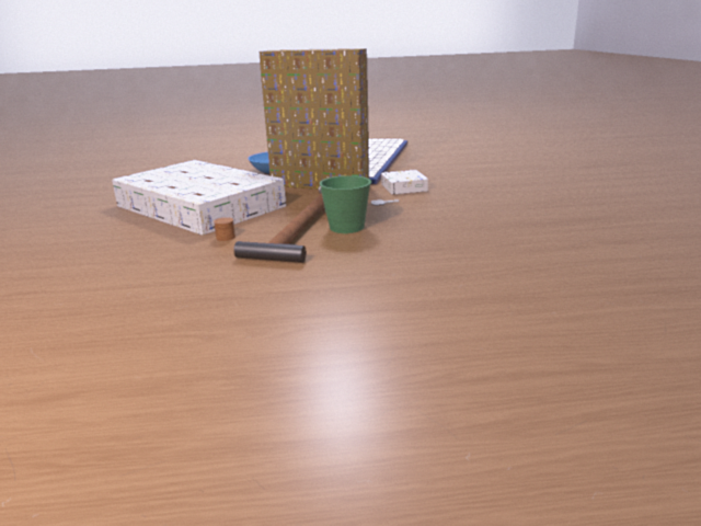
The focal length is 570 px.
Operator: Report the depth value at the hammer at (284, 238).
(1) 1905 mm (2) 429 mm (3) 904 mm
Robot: 3
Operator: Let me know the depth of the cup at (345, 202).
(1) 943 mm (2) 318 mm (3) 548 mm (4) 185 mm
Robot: 1
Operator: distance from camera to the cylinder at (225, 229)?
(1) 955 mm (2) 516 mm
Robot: 1
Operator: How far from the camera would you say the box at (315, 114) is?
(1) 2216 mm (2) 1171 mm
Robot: 2
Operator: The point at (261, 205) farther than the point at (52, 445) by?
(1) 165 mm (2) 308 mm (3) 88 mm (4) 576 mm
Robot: 4
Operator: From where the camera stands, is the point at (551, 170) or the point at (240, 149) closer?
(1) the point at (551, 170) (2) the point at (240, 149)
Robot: 1
